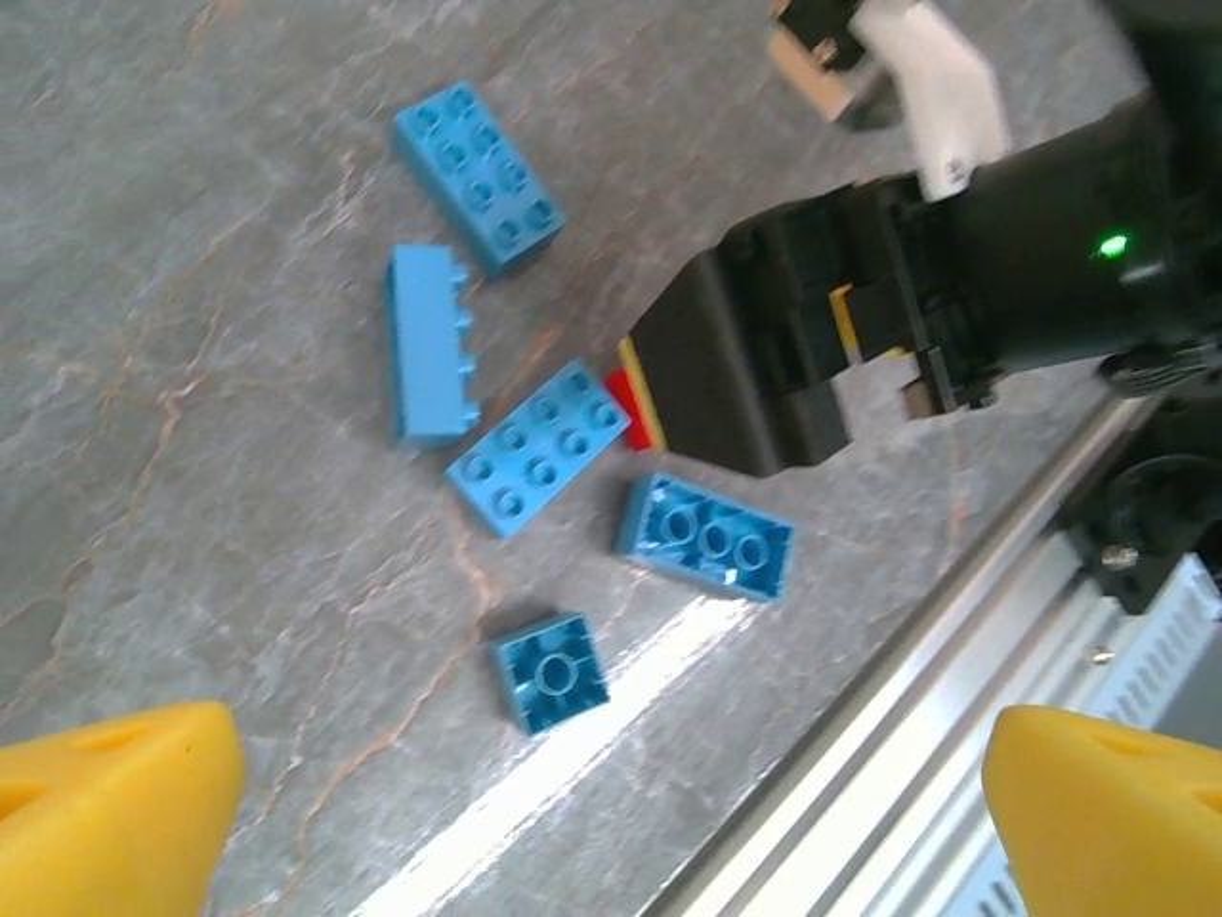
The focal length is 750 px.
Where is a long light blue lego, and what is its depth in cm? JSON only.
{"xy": [558, 430], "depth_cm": 26.8}
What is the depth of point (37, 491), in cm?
22.3
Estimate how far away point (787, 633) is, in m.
0.31
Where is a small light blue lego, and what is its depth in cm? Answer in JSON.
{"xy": [451, 144], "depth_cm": 26.6}
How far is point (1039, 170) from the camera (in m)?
0.17
